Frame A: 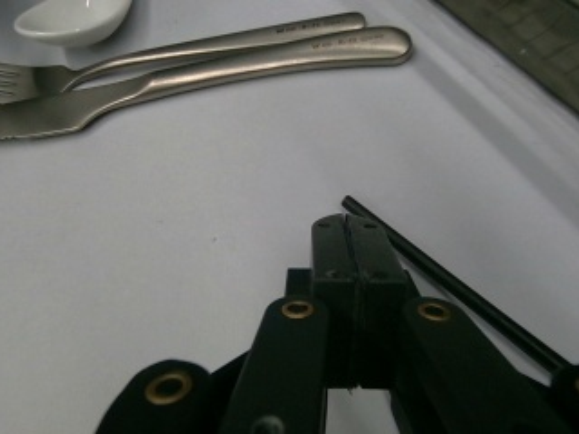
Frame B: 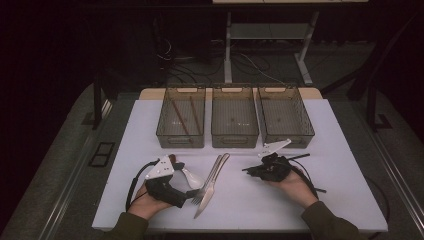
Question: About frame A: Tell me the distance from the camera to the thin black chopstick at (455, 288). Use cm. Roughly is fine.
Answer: 11 cm

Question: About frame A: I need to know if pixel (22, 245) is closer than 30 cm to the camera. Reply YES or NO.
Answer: YES

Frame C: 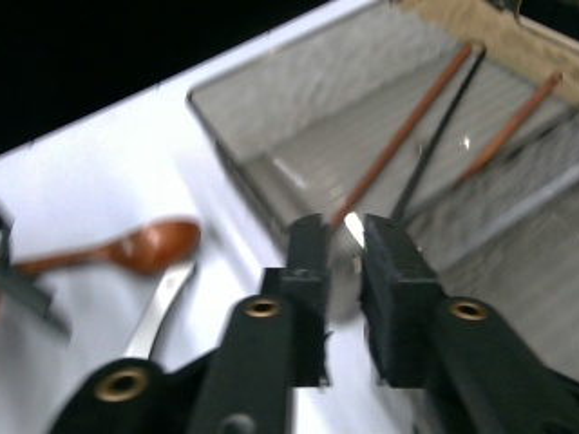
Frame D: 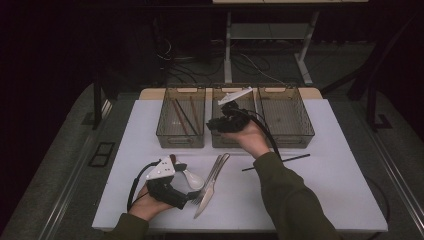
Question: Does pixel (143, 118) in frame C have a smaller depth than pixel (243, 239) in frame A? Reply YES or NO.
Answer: NO

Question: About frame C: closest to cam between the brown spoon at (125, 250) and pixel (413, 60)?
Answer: the brown spoon at (125, 250)

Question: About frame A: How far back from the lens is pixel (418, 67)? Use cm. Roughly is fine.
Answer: 15 cm

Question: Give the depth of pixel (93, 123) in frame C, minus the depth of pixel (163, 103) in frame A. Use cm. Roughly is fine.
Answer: 21 cm

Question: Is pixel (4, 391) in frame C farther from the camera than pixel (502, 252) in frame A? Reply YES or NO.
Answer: YES

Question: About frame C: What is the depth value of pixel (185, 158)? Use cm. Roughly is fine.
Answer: 32 cm

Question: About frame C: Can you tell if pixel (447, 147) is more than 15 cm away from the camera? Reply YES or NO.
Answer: YES

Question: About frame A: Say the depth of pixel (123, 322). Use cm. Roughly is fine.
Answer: 13 cm

